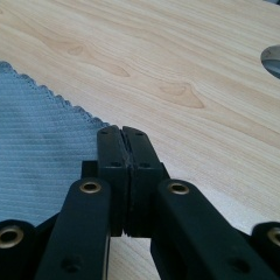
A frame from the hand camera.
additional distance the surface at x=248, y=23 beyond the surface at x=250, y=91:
5 cm
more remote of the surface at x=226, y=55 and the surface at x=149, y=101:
The surface at x=226, y=55
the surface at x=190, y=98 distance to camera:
22 cm
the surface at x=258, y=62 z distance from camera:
25 cm
